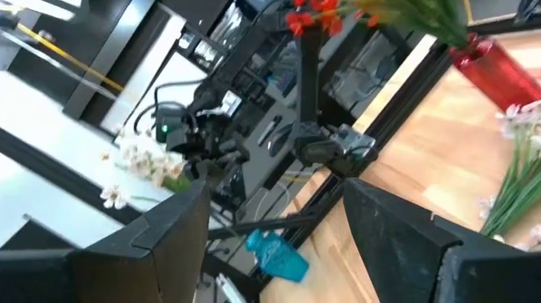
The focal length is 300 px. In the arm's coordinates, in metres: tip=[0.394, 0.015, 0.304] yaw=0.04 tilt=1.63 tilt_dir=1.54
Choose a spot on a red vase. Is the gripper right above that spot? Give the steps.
Red vase: pixel (483, 62)
Spot straight below the gripper: below the picture
Error right in the picture: about 0.207 m
Error up in the picture: about 0.289 m
Picture right, in the arm's axes = (cos(yaw), sin(yaw)) = (cos(0.04), sin(0.04)) = (0.999, 0.040)
Picture up, in the arm's axes = (-sin(yaw), cos(yaw)) = (-0.040, 0.999)
Move = error right * picture right + error up * picture up = 0.207 * (0.999, 0.040) + 0.289 * (-0.040, 0.999) = (0.195, 0.297) m
Target = tip + move = (0.394, 0.015) + (0.195, 0.297) = (0.589, 0.312) m
Distance to move = sqrt(0.195^2 + 0.297^2) = 0.355 m
Lined up (within 0.02 m)? 0.355 >= 0.02, so no
